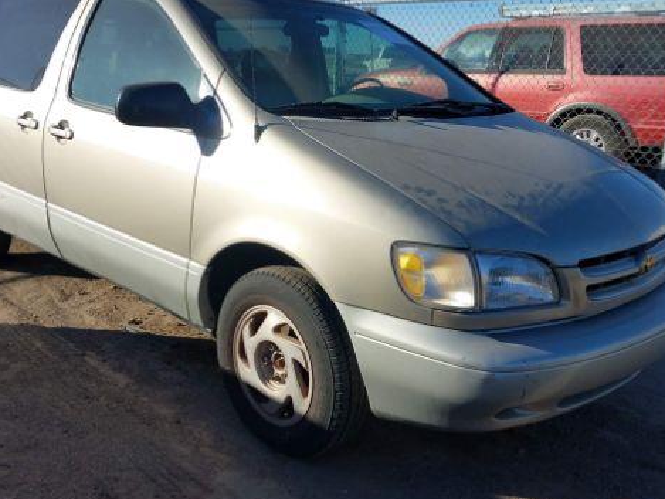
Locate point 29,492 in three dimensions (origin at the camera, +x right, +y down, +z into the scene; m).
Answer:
(-1.07, 0.86, 2.45)

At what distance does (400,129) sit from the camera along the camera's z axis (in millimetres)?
2911

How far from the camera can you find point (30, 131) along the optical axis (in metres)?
3.62

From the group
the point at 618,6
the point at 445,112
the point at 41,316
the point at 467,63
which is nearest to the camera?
the point at 445,112

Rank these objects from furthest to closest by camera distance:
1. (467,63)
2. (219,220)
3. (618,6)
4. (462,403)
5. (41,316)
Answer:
1. (467,63)
2. (618,6)
3. (41,316)
4. (219,220)
5. (462,403)

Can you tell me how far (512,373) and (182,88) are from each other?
5.36 ft

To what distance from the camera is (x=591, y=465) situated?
2.84 meters

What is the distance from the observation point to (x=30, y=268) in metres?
4.69

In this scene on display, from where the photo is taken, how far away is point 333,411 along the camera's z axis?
2474 millimetres

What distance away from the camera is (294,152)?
8.28 ft

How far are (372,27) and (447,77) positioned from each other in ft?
1.76

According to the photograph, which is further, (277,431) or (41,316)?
(41,316)

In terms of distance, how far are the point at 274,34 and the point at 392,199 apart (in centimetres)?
134

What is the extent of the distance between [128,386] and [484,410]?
5.78ft

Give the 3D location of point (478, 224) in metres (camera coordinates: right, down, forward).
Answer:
(0.48, -0.08, 2.27)

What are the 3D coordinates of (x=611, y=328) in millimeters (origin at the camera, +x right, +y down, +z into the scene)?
(962, 270, 2424)

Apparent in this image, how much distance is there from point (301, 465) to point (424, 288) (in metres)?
0.96

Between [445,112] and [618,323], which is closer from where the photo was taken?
[618,323]

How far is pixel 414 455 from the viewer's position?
2.84m

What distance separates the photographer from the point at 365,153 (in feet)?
8.41

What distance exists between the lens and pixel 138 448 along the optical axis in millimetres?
2749

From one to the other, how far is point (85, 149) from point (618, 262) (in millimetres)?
2389

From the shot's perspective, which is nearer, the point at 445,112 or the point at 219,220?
the point at 219,220
